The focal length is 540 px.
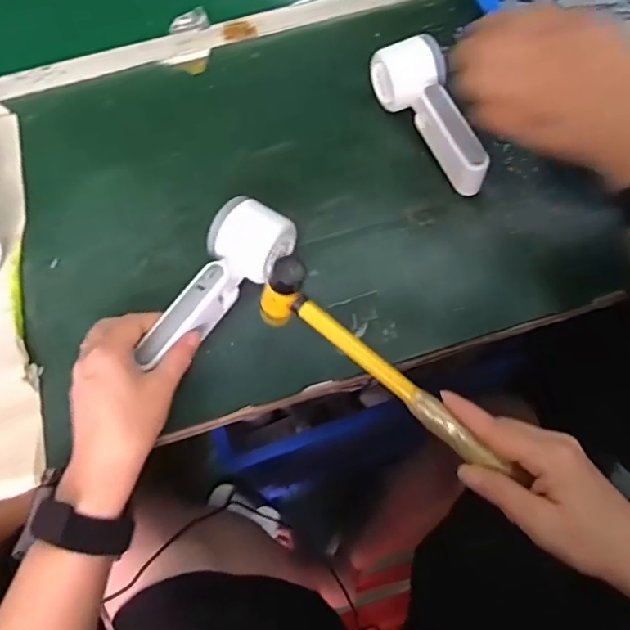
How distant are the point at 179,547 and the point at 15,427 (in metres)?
0.255

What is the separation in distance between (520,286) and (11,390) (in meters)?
0.430

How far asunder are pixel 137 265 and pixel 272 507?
2.229 feet

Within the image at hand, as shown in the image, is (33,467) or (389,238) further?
(389,238)

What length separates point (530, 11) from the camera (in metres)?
0.396

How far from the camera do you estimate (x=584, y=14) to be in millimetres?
369

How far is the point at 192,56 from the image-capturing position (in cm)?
59.7

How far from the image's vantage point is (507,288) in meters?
0.471

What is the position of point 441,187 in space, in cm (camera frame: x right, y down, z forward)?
(11.7, -11.7, 50.1)

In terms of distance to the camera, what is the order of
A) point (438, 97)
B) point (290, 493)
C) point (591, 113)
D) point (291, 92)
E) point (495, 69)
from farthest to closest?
point (290, 493) > point (291, 92) > point (438, 97) > point (495, 69) > point (591, 113)

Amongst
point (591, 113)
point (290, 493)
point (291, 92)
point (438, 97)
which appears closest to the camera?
point (591, 113)

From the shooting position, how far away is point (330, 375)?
17.63 inches

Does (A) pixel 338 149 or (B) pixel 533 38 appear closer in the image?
(B) pixel 533 38

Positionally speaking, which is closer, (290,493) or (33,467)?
(33,467)

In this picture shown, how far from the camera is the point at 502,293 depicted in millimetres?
472

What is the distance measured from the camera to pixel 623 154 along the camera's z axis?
0.378 metres

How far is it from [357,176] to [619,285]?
24.8 cm

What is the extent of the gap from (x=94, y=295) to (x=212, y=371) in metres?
0.132

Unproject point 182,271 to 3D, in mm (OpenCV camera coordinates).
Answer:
(-120, -40, 491)

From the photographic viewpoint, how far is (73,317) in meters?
0.466

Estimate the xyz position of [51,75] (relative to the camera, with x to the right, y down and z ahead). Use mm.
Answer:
(-285, -259, 589)

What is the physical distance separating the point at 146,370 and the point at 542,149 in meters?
0.343

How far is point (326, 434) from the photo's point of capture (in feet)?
2.592
